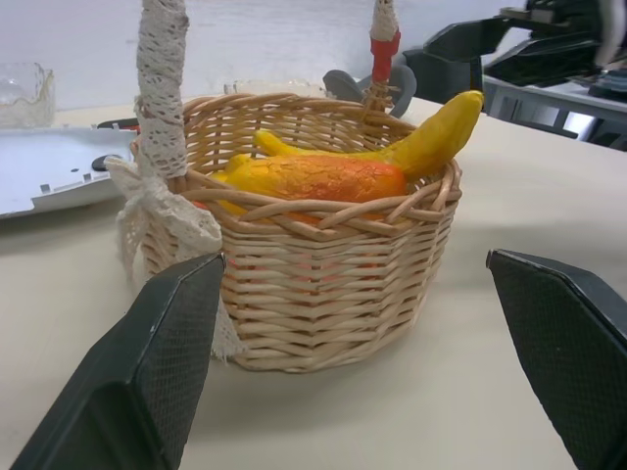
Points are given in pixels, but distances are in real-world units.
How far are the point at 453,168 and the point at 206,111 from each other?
16.7 centimetres

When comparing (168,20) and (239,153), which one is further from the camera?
(239,153)

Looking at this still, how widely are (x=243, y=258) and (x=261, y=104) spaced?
17.4 centimetres

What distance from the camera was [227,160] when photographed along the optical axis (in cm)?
29.3

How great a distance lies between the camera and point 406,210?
16.6cm

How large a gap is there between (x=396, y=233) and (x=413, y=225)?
14mm

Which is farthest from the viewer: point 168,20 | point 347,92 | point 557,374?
point 347,92

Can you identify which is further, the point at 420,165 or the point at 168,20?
the point at 420,165

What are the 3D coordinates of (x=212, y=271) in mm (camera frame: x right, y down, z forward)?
(-24, 8, 93)

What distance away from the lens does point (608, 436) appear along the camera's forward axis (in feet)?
0.201

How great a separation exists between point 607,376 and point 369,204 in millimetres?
106

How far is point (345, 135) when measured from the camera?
32.4cm

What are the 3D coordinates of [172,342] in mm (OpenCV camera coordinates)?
(-25, 18, 67)

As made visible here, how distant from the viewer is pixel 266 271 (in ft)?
0.564

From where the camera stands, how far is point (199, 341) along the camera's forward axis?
3.17 inches

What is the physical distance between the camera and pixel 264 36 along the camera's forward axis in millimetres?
756

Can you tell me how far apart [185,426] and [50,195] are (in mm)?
290

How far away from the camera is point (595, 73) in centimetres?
24.9

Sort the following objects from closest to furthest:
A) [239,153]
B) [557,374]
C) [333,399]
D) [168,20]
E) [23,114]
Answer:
[557,374], [168,20], [333,399], [239,153], [23,114]

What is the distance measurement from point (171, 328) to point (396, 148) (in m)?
0.211

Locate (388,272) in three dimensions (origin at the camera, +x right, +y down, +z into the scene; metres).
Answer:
(0.035, 0.017, 0.180)

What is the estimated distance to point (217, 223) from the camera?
0.523 feet

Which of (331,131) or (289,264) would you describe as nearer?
(289,264)
